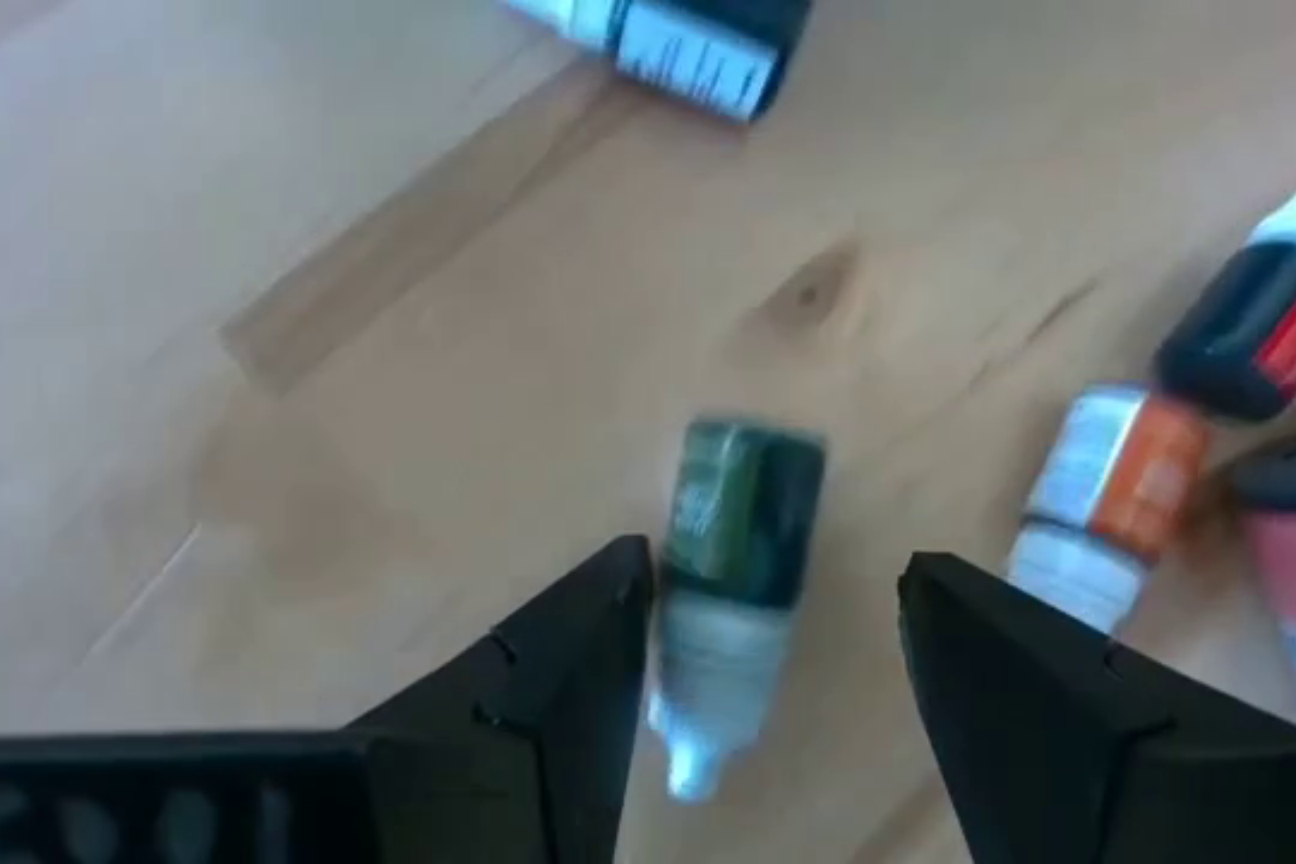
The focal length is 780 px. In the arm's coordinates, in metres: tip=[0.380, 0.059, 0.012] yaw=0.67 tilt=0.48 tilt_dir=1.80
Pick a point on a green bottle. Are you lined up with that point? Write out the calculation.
Green bottle: at (733, 558)
Where the gripper would land: (778, 575)
Offset right in the picture ≈ -0.010 m
Offset up in the picture ≈ 0.004 m
Picture right, in the arm's axes = (cos(yaw), sin(yaw)) = (cos(0.67), sin(0.67)) = (0.784, 0.621)
Picture up, in the arm's axes = (-sin(yaw), cos(yaw)) = (-0.621, 0.784)
Move = offset right × picture right + offset up × picture up = -0.010 × (0.784, 0.621) + 0.004 × (-0.621, 0.784) = (-0.010, -0.003) m
New position = tip + move = (0.380, 0.059) + (-0.010, -0.003) = (0.370, 0.056) m
Length of the move = √((-0.010)² + (-0.003)²) = 0.010 m
Lined up (within 0.02 m)? 0.010 < 0.02, so yes
